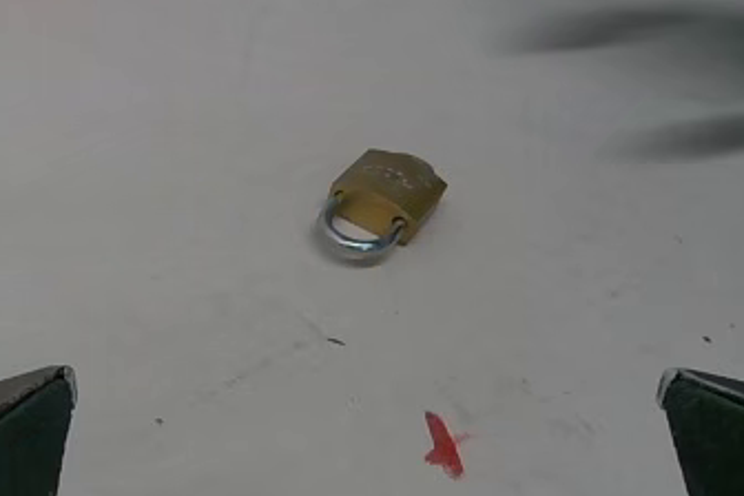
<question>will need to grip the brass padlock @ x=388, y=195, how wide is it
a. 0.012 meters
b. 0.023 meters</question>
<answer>b. 0.023 meters</answer>
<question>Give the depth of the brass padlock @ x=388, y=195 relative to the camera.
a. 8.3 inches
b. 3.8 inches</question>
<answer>a. 8.3 inches</answer>
